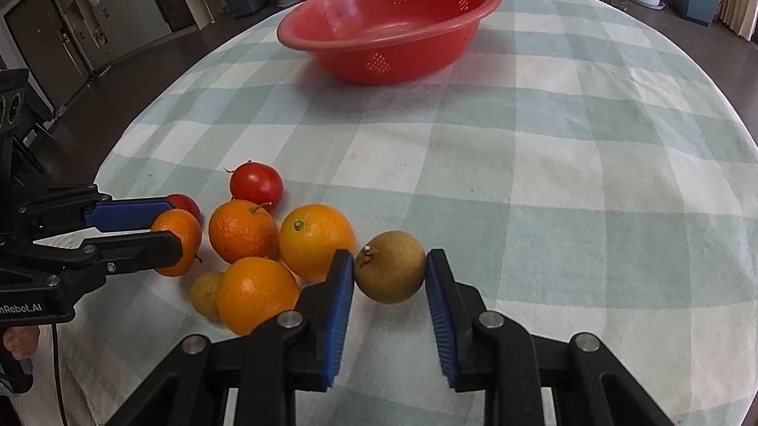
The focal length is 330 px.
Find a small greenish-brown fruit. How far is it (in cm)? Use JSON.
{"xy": [391, 262], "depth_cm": 11.1}
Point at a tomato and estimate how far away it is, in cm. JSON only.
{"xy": [255, 183], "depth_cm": 17.5}
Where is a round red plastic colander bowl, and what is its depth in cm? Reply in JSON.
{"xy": [385, 47], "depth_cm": 19.9}
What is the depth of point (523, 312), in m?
0.123
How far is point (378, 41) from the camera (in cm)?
18.6
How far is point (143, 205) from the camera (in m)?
0.150
